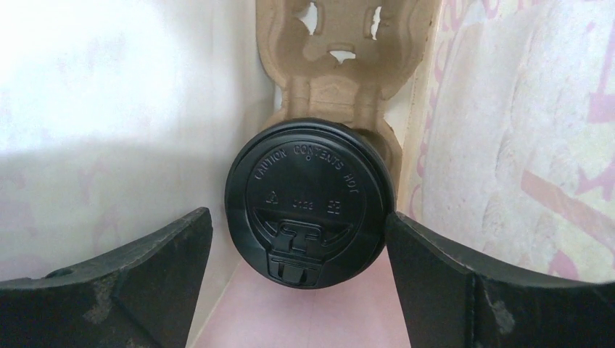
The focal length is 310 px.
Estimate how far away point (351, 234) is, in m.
0.147
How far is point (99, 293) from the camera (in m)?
0.067
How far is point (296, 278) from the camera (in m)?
0.154
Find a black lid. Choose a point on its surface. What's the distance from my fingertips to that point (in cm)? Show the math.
Where the fingertips would meet: at (297, 216), depth ≈ 14.9 cm
Black lid: at (310, 195), depth ≈ 14.6 cm
Forward = object depth - fingertip depth = 14.6 - 14.9 = -0.3 cm
Right of the fingertips ≈ 0.6 cm
Down from the fingertips ≈ -1.0 cm
Total distance = sqrt(forward^2 + right^2 + down^2) = sqrt((-0.3)^2 + 0.6^2 + (-1.0)^2) = 1.2 cm
